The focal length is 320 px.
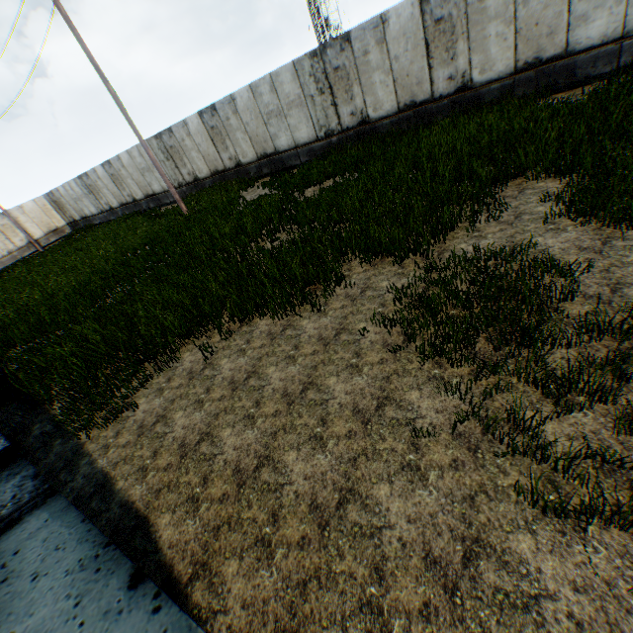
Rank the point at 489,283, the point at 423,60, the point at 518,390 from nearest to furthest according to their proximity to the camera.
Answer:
the point at 518,390, the point at 489,283, the point at 423,60

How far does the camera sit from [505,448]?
2.60m

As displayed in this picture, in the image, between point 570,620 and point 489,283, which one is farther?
point 489,283

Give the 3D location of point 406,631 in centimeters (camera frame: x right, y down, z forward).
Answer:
(56, 199, 200)

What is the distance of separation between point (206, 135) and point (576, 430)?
19.1 m

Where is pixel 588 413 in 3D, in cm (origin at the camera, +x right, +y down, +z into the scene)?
(222, 79, 258)

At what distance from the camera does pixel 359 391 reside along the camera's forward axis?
3590mm

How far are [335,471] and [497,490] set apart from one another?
1.32 meters

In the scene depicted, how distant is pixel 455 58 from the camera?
1019 centimetres

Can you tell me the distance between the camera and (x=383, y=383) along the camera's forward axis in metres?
3.56

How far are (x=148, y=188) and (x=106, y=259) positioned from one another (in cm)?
1077

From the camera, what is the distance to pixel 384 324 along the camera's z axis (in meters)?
4.20

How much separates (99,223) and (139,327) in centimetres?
2758

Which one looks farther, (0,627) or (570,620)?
(0,627)

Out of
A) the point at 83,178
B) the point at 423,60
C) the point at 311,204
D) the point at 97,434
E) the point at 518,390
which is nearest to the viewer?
the point at 518,390

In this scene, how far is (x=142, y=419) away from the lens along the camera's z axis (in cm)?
458

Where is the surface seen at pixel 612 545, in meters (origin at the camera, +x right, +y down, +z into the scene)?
(1.84, 1.42, 1.97)

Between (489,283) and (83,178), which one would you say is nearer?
(489,283)

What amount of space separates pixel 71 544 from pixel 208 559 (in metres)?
1.71

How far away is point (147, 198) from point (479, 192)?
75.0ft

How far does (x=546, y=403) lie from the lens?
109 inches

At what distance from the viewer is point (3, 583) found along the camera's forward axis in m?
3.04

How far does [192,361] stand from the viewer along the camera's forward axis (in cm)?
532
